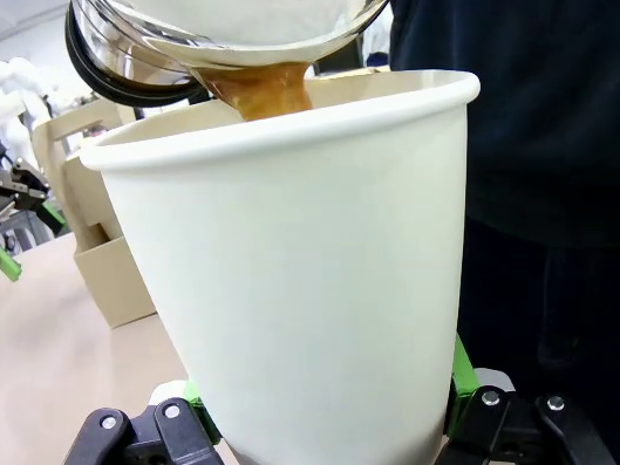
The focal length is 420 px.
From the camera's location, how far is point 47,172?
388mm

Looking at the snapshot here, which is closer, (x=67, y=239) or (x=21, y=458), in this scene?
(x=21, y=458)

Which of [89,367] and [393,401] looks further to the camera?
[89,367]

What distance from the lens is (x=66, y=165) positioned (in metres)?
0.414

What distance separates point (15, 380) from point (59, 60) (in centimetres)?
570.2

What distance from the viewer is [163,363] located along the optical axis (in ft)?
1.146

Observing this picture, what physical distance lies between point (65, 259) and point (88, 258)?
1.048 ft

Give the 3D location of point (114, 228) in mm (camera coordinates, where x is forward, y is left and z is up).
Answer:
(487, 241, 4)

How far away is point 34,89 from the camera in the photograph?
1.731 meters

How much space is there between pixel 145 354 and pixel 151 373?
3.0 cm

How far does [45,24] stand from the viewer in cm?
434.5

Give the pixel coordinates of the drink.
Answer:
(261, 88)

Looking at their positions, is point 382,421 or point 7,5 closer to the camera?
point 382,421

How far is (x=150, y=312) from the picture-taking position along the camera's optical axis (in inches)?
16.78

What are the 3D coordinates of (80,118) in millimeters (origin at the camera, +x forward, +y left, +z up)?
(413, 255, 125)

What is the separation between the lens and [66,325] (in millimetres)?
440

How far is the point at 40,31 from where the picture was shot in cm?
434.5

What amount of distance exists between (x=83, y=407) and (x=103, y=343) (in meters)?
0.094
